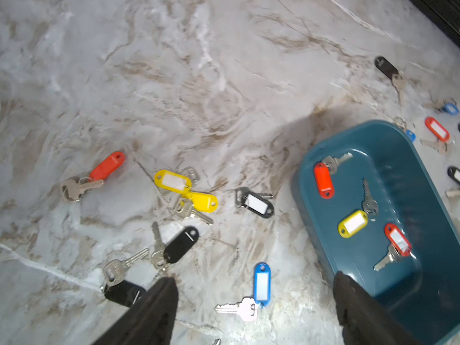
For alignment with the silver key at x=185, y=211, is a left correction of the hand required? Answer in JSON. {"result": true}
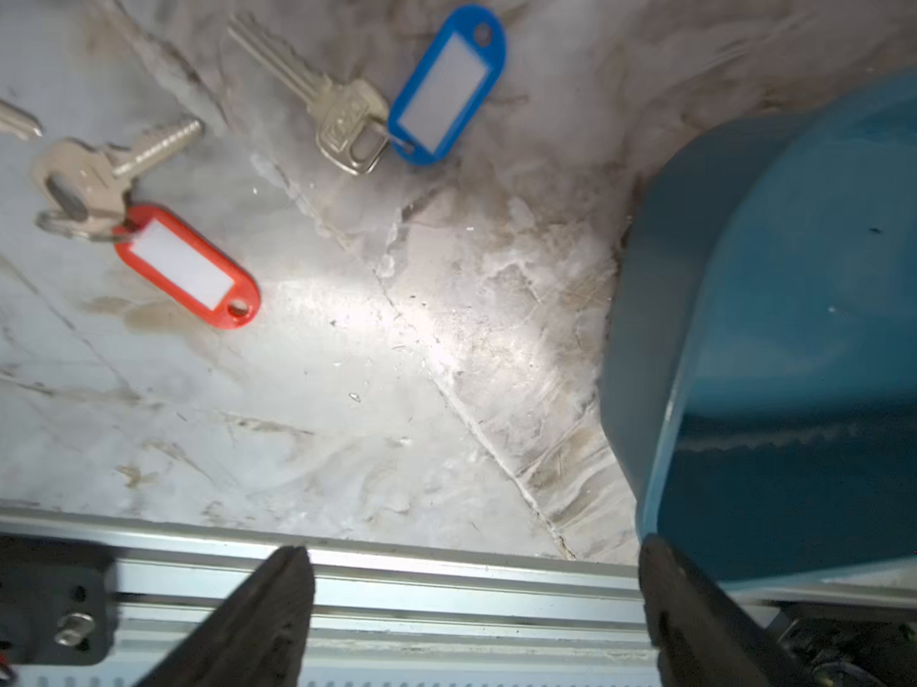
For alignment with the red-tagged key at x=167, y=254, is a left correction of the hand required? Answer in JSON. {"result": true}
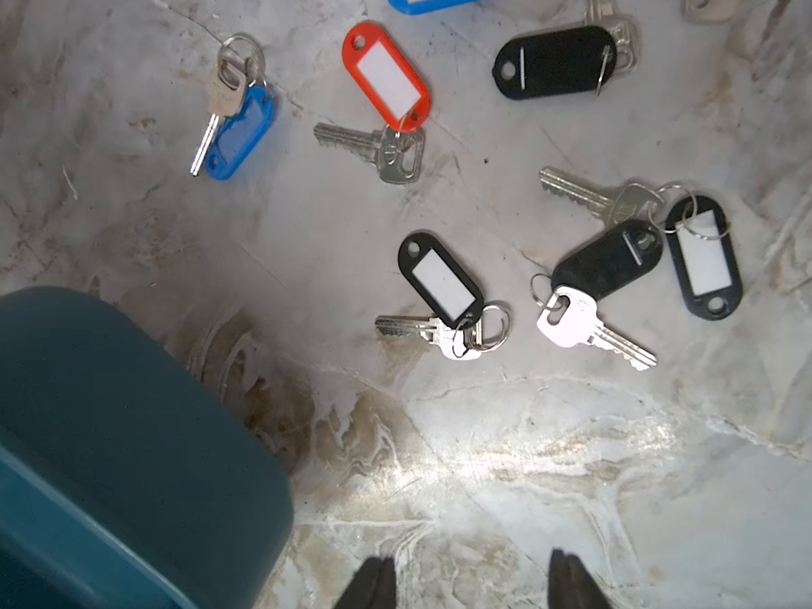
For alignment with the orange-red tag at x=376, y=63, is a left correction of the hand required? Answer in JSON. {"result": true}
